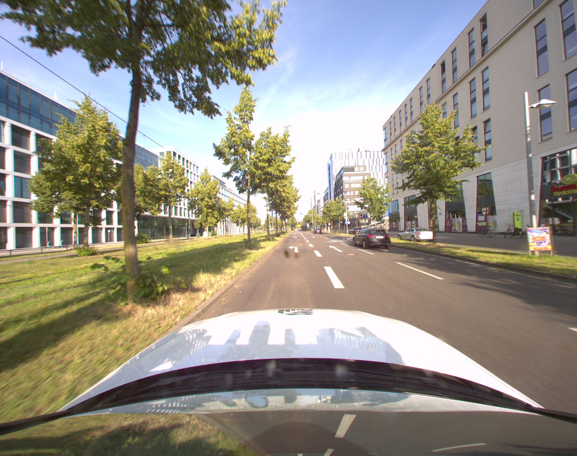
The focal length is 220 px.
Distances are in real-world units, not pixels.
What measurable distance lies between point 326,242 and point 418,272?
15.7 meters

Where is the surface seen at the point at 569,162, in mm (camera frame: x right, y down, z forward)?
(21991, -5039, 17134)

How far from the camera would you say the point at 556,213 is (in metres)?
20.5

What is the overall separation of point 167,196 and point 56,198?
11184 mm

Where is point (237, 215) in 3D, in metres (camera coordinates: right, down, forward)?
(-13.30, -2.65, 52.45)

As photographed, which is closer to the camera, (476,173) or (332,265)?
(332,265)

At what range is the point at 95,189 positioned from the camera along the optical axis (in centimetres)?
1595

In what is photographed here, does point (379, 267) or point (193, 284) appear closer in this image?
point (193, 284)

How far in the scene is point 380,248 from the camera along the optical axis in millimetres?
15263

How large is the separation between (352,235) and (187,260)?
105ft

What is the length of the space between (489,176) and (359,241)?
65.7 feet

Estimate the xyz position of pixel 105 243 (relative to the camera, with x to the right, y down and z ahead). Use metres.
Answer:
(-36.61, 3.16, 42.35)

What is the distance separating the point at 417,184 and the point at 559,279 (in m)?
9.07

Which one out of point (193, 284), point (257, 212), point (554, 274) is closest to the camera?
point (193, 284)

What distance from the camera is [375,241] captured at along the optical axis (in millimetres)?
14223

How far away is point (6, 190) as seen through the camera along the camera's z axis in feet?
92.7

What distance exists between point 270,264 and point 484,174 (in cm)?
2898

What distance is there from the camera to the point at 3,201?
91.5ft

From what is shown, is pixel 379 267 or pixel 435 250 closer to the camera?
pixel 379 267

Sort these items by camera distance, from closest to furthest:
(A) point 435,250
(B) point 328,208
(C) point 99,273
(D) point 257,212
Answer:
(C) point 99,273 < (A) point 435,250 < (B) point 328,208 < (D) point 257,212

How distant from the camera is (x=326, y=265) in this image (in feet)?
28.5

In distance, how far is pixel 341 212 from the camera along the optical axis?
141 ft

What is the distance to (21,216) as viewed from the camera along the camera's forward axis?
97.1ft
